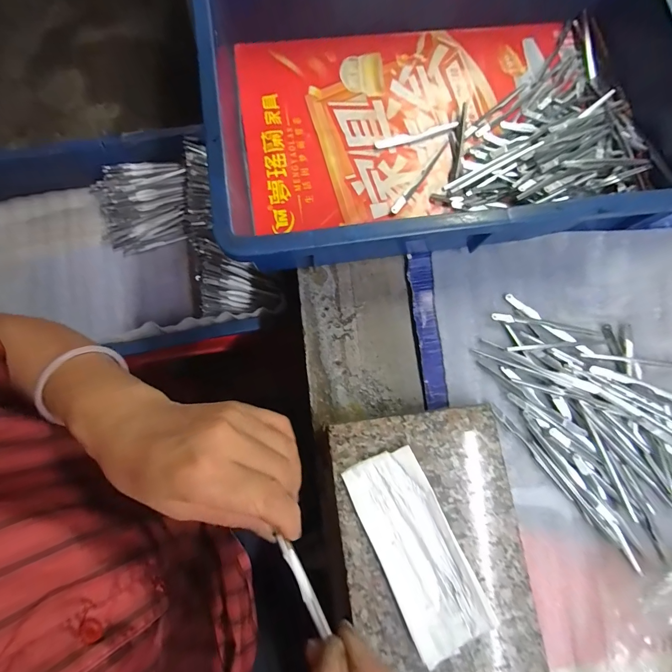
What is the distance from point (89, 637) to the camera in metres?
0.19

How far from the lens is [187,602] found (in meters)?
0.29

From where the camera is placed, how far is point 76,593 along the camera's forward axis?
19.5 centimetres

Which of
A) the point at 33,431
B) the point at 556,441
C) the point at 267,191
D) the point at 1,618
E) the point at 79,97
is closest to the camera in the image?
the point at 1,618

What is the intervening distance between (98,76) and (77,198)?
1209 mm

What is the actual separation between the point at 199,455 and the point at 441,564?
19.0 centimetres

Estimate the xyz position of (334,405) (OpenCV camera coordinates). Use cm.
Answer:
(-0.1, 6.1, 29.6)

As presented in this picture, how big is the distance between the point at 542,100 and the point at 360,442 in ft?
1.32

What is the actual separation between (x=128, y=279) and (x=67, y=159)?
170mm

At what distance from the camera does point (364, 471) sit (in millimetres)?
251

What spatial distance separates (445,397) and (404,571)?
0.14 m

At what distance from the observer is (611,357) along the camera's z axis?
308 millimetres

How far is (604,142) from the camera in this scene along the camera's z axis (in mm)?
335

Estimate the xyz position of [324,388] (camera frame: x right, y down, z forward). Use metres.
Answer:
(-0.010, 0.046, 0.299)

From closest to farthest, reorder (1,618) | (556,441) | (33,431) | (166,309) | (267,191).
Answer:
(1,618) → (33,431) → (556,441) → (267,191) → (166,309)

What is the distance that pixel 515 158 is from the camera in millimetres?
327

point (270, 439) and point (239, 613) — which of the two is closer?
point (270, 439)

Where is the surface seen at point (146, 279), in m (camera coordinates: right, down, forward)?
(-0.274, -0.082, 0.490)

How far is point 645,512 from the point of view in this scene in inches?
11.28

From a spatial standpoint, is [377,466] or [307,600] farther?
[377,466]

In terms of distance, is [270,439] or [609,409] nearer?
[270,439]

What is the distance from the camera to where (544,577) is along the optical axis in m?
0.27

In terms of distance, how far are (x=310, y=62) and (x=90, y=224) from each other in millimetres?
379
